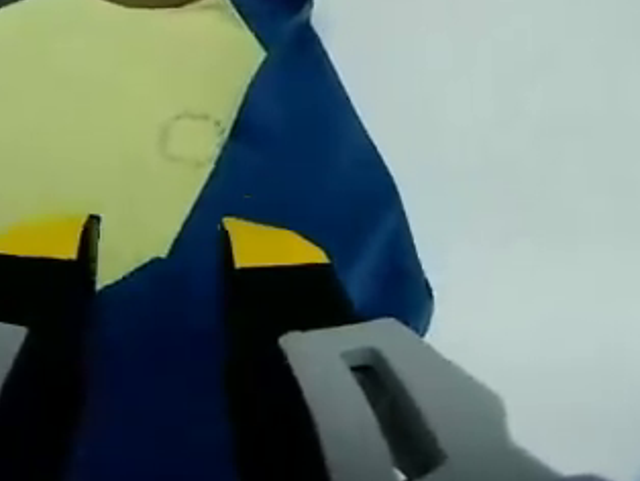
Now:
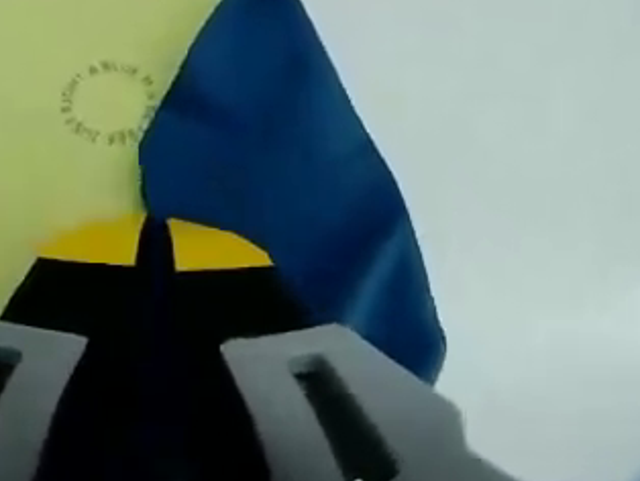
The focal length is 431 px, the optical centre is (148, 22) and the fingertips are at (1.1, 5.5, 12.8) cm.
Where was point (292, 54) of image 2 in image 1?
[320, 92]
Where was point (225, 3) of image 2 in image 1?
[269, 56]
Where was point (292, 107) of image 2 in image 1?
[316, 130]
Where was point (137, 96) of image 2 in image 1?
[210, 136]
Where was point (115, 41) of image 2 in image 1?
[189, 96]
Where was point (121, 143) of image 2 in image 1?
[199, 169]
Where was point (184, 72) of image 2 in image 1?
[242, 114]
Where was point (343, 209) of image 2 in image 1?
[350, 200]
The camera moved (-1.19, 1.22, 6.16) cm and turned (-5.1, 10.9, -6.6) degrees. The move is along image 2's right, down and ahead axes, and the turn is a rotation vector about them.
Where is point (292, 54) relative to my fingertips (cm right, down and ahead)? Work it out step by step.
Same point in image 1: (320, 92)
Lens distortion: too large to triangulate
Depth by eye ≈ 15.1 cm
Right of the camera ≈ 5.3 cm
Down from the camera ≈ 1.2 cm
From the fingertips = (right, down, depth) - fingertips = (5.3, 1.2, 15.1) - (1.1, 5.5, 12.8) = (4.2, -4.3, 2.3) cm
If I closed now, would that point be between the fingertips? no
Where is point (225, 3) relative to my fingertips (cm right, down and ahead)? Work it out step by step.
Same point in image 1: (269, 56)
Lens distortion: too large to triangulate
Depth by eye ≈ 16.4 cm
Right of the camera = (x - centre x) · depth / focal length = (225 - 148) · 16.4 / 431 = 2.9 cm
Down from the camera = (y - centre y) · depth / focal length = (3 - 22) · 16.4 / 431 = -0.7 cm
From the fingertips = (right, down, depth) - fingertips = (2.9, -0.7, 16.4) - (1.1, 5.5, 12.8) = (1.8, -6.2, 3.6) cm
If I closed now, would that point be between the fingertips? no
